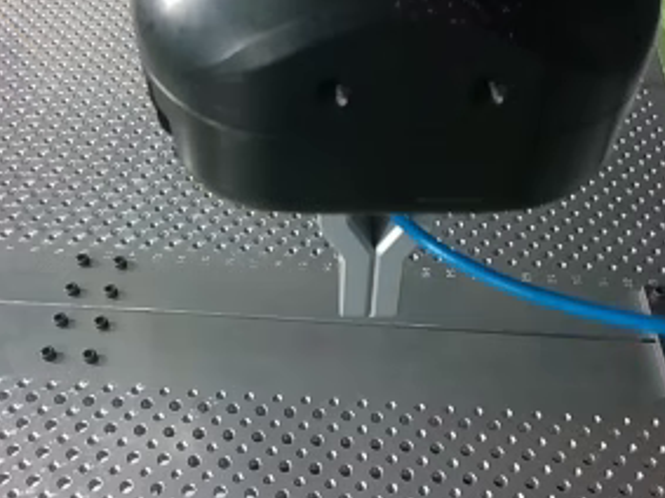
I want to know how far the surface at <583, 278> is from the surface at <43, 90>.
54.9 cm
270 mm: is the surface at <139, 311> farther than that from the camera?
yes
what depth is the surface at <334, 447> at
47.3 cm
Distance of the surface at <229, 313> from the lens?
54.6 cm
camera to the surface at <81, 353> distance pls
51.6 cm
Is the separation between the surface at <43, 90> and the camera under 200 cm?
yes
